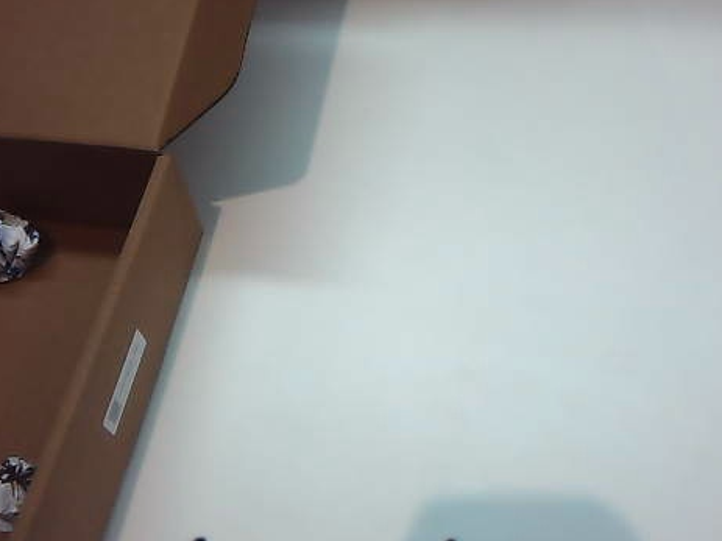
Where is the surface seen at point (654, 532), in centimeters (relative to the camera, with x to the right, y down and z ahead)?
(11.7, 10.5, 27.6)

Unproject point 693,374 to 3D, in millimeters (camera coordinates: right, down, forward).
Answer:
(148, 47, 309)

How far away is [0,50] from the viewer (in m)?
0.358

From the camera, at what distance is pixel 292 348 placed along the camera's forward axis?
0.333 metres

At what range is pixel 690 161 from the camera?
37.1 cm

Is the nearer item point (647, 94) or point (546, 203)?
point (546, 203)

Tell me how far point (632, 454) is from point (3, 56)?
0.344 m

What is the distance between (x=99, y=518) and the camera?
0.937ft

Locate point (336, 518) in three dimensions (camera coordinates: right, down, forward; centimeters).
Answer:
(-1.0, 10.2, 29.1)

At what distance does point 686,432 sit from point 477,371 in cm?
9.2

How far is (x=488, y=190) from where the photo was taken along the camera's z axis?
14.64 inches

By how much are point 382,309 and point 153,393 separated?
0.112m

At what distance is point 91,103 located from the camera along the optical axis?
13.33 inches

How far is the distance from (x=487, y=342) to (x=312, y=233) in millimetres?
107

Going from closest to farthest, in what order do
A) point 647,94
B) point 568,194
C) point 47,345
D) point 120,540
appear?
point 120,540
point 47,345
point 568,194
point 647,94

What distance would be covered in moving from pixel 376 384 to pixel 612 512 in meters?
0.113

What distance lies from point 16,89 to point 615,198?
297 millimetres

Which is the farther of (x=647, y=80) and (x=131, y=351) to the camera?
(x=647, y=80)

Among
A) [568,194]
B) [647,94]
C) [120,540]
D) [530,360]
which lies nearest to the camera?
[120,540]

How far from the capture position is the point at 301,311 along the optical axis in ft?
1.127

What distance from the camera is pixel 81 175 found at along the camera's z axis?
0.346 metres

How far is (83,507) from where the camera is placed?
0.272 meters
